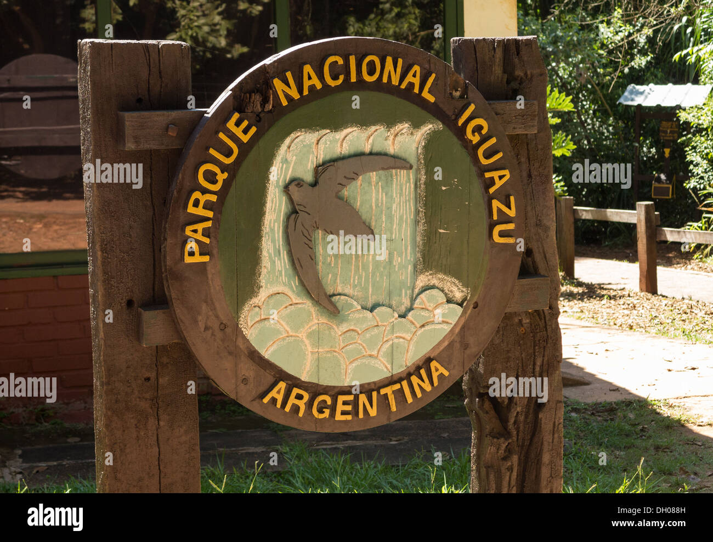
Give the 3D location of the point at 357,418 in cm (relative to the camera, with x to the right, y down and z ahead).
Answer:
(0, 43, 245)

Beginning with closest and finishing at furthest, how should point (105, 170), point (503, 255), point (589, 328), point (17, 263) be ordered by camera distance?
1. point (105, 170)
2. point (503, 255)
3. point (17, 263)
4. point (589, 328)

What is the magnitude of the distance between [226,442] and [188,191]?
2.90 metres

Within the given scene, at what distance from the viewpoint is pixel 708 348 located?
6.98m

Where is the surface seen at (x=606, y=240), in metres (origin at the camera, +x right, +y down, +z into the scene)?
(4.18, -0.51, 14.03)

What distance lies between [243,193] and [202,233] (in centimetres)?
16

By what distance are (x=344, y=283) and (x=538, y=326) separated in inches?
29.4

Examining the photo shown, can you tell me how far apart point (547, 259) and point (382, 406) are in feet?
2.48

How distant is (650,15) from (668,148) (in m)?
2.65

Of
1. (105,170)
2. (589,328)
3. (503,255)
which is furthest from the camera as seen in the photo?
(589,328)

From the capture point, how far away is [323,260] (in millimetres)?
2391

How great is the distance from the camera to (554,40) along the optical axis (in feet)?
44.9

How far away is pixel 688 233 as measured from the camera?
9133mm

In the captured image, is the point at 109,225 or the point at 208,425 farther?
the point at 208,425

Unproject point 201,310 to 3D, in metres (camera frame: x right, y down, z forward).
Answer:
(-0.42, 0.11, 2.25)

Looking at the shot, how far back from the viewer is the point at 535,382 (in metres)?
2.76

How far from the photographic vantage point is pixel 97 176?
2.19 m

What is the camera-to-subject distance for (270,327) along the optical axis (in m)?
2.35

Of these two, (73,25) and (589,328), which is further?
(589,328)

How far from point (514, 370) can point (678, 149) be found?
12096 millimetres

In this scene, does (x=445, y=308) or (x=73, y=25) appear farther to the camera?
(x=73, y=25)

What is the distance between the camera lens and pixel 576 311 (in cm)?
891

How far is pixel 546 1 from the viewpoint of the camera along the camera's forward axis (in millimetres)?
16062
